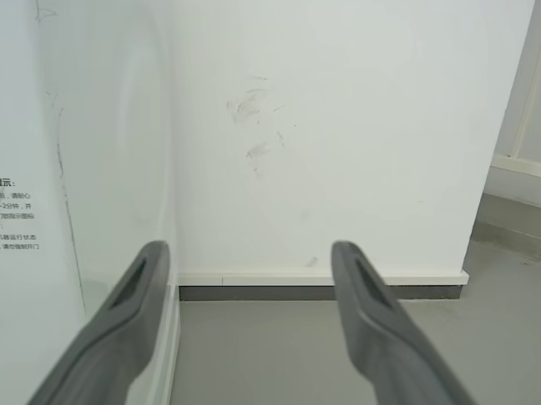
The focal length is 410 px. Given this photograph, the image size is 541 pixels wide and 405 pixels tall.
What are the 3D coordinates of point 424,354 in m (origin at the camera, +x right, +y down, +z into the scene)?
(0.028, 0.028, 0.075)

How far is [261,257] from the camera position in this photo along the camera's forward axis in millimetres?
972

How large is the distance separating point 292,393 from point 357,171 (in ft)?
1.565

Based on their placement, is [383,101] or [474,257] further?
[474,257]

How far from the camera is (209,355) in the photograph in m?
0.825

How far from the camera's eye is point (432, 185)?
0.931 meters

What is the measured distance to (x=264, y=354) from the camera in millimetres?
832

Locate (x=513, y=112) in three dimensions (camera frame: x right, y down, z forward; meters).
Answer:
(0.791, -0.291, 1.398)

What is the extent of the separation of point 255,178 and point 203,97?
0.201 meters

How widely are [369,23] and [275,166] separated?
325mm

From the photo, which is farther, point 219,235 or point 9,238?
point 219,235

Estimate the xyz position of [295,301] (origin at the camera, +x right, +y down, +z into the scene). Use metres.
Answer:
(0.060, 0.245, 1.010)

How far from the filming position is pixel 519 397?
0.754m

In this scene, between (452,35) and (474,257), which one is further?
(474,257)

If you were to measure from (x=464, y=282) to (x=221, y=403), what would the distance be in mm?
657

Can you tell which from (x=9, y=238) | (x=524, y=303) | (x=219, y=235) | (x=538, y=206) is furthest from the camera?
(x=538, y=206)

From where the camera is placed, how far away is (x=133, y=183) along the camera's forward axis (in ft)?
1.385

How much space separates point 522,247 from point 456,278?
0.442 metres

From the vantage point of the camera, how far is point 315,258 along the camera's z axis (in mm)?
979

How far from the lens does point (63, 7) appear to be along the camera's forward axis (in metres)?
0.236

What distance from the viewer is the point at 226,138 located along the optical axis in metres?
0.870

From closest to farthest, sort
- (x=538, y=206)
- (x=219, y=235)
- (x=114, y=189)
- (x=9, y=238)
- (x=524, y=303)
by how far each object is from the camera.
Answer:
(x=9, y=238), (x=114, y=189), (x=219, y=235), (x=524, y=303), (x=538, y=206)

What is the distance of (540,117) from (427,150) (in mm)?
723
